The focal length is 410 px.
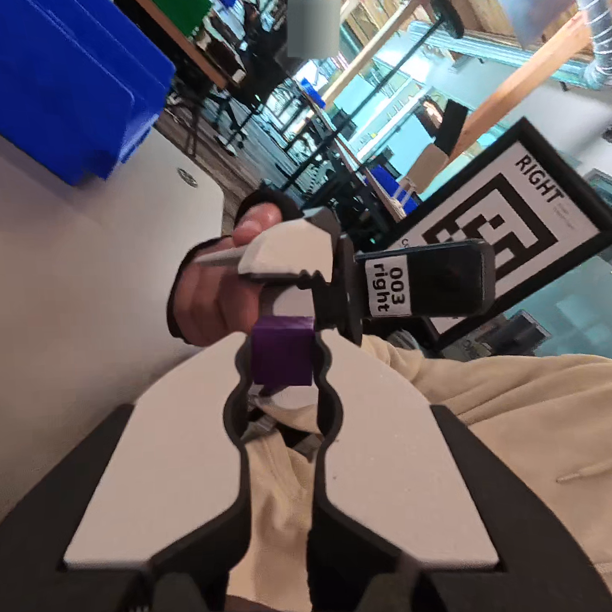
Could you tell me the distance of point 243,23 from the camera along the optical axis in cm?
354.9

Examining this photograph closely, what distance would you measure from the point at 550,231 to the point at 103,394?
666mm

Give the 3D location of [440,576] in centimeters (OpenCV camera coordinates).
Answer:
(2.0, 4.1, 5.6)

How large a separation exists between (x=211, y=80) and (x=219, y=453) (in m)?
1.925

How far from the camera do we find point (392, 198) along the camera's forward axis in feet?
8.693

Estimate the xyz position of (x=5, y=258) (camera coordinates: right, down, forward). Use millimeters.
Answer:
(-197, -28, 262)

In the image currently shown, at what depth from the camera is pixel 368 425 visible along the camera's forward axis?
86 mm

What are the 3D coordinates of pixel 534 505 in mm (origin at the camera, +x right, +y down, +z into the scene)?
(40, 36, 68)

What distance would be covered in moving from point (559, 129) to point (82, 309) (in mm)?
5869

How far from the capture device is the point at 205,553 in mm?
61

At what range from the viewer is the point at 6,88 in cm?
32.8

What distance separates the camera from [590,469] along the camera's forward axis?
1.401ft

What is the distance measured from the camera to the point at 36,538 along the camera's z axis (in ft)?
0.189

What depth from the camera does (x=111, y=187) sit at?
0.428 metres

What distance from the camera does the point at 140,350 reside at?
29.6 cm
